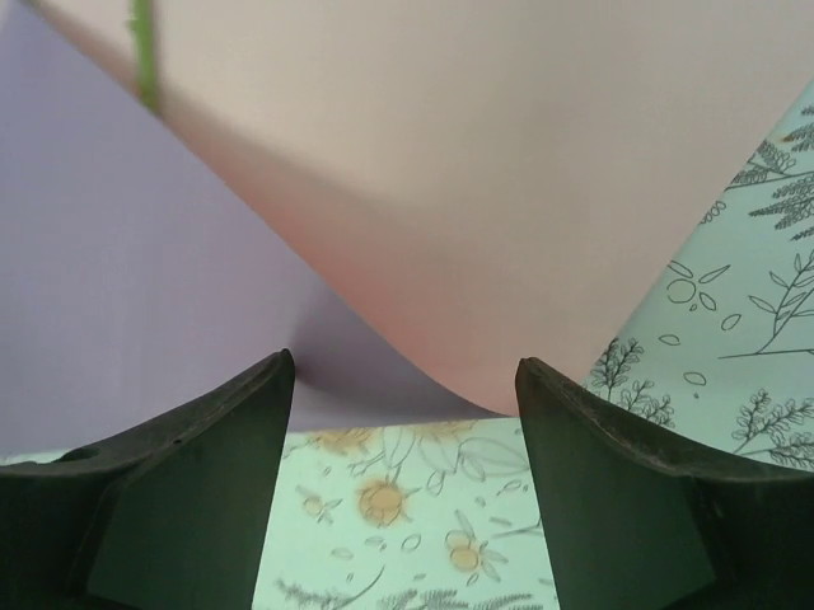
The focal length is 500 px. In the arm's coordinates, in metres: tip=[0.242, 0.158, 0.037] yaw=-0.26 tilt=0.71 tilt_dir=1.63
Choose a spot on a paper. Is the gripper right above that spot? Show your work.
Paper: at (148, 286)
Going straight down, the gripper lands at: (426, 340)
Error right in the image ≈ -0.113 m
Error up in the image ≈ 0.014 m
Image right, in the arm's axes = (cos(yaw), sin(yaw)) = (cos(-0.26), sin(-0.26)) = (0.966, -0.257)
Image up, in the arm's axes = (-sin(yaw), cos(yaw)) = (0.257, 0.966)
Move = error right × image right + error up × image up = -0.113 × (0.966, -0.257) + 0.014 × (0.257, 0.966) = (-0.106, 0.043) m
New position = tip + move = (0.242, 0.158) + (-0.106, 0.043) = (0.136, 0.201) m
Distance to move = √((-0.106)² + 0.043²) = 0.114 m
Lined up (within 0.02 m)? 0.114 ≥ 0.02, so no
